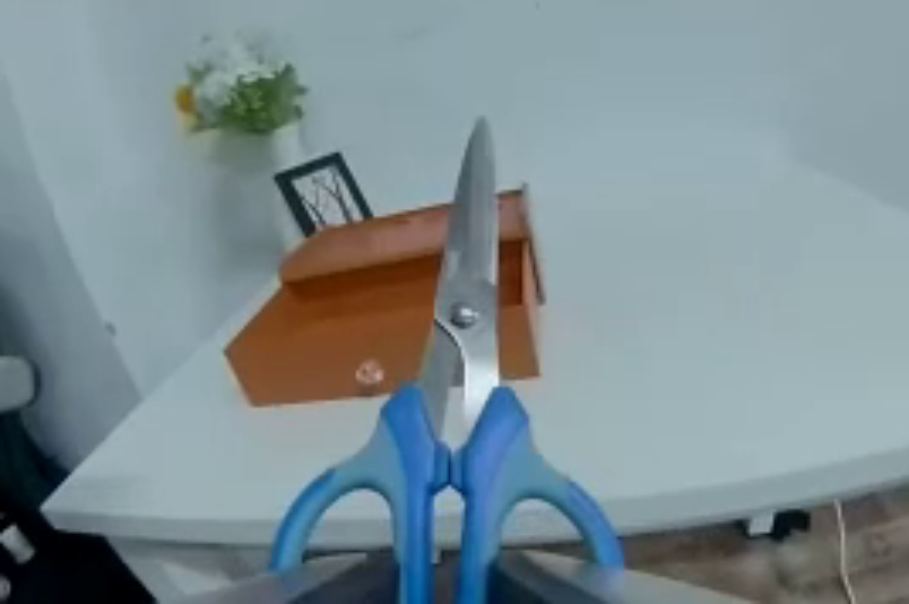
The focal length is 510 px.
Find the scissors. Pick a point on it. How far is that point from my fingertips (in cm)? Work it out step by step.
Where the fingertips would meet: at (405, 534), depth ≈ 10.7 cm
Scissors: at (408, 463), depth ≈ 10.9 cm
Ahead = object depth - fingertip depth = 10.9 - 10.7 = 0.2 cm
Right of the fingertips ≈ 0.1 cm
Down from the fingertips ≈ -1.6 cm
Straight-line distance = √(ahead² + right² + down²) = √(0.2² + 0.1² + (-1.6)²) = 1.6 cm
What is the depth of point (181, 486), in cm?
34.1
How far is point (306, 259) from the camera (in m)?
0.523
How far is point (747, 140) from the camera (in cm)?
72.8
